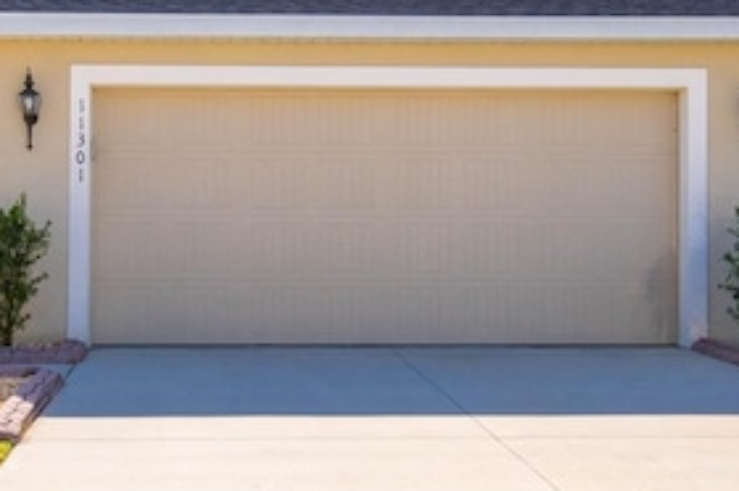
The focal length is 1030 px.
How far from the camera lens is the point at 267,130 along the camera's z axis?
914 centimetres

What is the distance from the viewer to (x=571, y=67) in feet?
30.4

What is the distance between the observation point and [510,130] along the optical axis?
372 inches

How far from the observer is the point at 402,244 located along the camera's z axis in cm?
935

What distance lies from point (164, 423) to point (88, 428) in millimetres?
465

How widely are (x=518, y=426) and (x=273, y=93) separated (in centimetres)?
403

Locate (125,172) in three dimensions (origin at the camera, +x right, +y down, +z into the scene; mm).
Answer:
(-2168, -644, 8967)

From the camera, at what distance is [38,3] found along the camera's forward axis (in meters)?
8.56

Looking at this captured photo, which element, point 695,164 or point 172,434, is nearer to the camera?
point 172,434

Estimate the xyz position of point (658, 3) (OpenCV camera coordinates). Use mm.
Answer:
(2592, -2201, 9627)

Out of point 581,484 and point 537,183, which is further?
point 537,183

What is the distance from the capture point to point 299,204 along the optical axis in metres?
9.21

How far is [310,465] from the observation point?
5.43 meters

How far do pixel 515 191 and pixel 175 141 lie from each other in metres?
3.08

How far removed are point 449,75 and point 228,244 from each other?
96.8 inches

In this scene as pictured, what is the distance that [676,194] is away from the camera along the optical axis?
379 inches

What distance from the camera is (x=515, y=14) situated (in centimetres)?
903

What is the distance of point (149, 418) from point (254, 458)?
111cm

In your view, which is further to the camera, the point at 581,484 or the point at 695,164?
the point at 695,164

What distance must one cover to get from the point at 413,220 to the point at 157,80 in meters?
2.59

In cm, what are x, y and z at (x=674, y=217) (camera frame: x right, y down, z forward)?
(270, -26, 966)
